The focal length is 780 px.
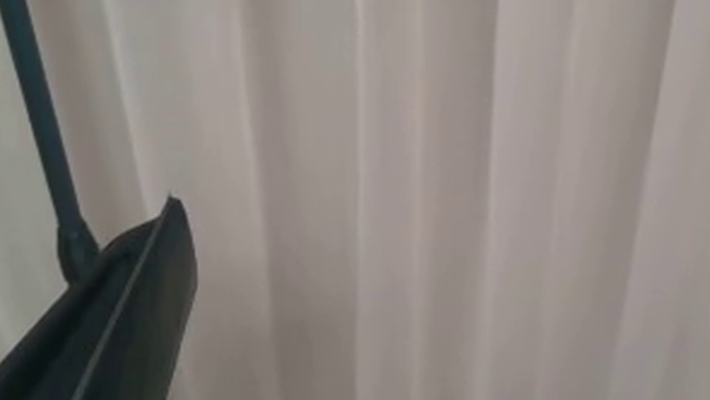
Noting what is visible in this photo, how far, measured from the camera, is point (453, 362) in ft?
3.450

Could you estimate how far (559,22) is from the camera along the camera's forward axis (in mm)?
795

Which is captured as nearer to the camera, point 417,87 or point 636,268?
point 417,87

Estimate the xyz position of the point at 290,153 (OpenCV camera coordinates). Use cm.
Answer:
(-6.9, -5.1, 89.3)

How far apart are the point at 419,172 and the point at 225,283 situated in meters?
0.280

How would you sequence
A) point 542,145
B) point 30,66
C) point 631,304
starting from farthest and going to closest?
point 631,304, point 542,145, point 30,66

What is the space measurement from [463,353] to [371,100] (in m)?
0.394

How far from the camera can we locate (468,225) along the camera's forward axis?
3.043 ft

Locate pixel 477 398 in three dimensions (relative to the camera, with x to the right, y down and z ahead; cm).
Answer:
(17.4, 27.7, 106.6)

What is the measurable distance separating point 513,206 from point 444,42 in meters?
0.212

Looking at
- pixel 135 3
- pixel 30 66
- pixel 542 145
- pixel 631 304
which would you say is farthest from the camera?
pixel 631 304

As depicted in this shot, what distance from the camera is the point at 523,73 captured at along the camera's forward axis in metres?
0.819

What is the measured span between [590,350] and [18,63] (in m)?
0.793

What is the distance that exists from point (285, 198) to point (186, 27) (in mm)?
221

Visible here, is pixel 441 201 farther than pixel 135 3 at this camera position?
Yes

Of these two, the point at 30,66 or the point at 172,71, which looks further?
the point at 172,71

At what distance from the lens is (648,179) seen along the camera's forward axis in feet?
2.942

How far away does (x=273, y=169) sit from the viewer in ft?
3.018

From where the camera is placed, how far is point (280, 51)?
83.1 cm

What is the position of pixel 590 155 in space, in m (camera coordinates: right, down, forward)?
(0.272, -0.051, 0.883)

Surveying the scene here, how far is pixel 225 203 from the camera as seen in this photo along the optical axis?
934mm

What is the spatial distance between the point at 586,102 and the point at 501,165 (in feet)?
0.372

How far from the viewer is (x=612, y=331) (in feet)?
3.382
